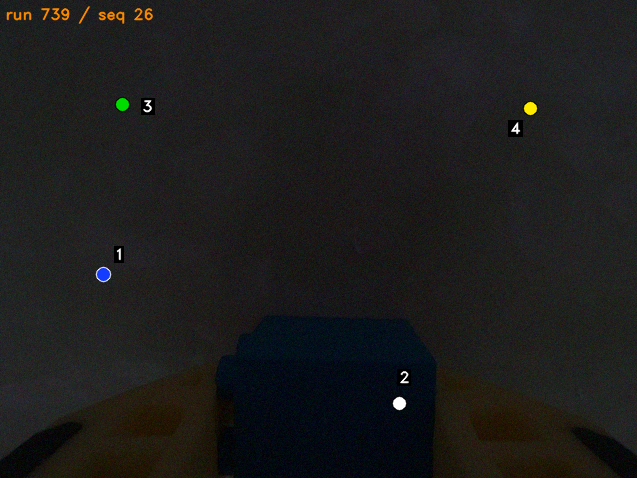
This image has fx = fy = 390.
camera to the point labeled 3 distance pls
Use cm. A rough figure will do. Approximately 10 cm.
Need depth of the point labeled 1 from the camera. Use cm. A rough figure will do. Approximately 11 cm.
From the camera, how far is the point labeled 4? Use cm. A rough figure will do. Approximately 10 cm.
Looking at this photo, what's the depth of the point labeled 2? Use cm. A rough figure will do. Approximately 7 cm.
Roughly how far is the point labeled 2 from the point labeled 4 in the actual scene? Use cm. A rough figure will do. Approximately 8 cm.
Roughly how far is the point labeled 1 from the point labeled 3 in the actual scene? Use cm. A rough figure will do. Approximately 5 cm.
